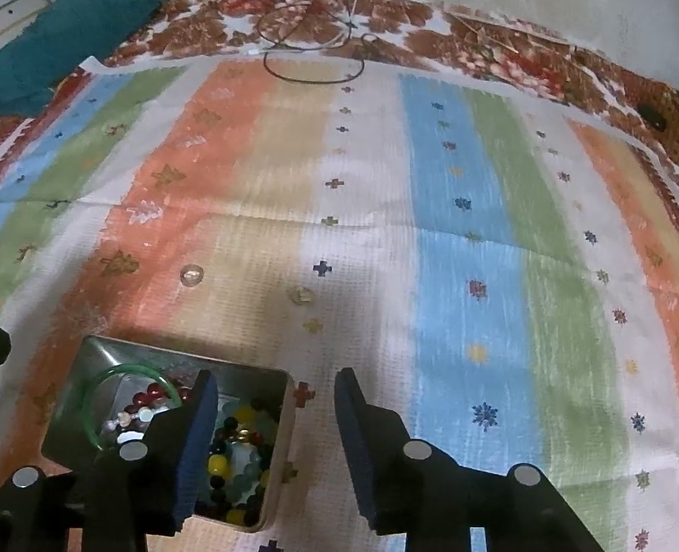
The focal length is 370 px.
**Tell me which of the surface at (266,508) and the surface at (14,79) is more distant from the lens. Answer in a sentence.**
The surface at (14,79), it's more distant.

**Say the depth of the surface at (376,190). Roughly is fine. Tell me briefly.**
Depth: 0.39 meters.

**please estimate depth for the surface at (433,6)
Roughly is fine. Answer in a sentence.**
It's roughly 0.72 meters from the lens.

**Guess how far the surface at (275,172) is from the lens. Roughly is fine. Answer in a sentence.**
It's roughly 0.40 meters from the lens.

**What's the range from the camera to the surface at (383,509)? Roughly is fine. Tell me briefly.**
Maybe 0.07 meters.

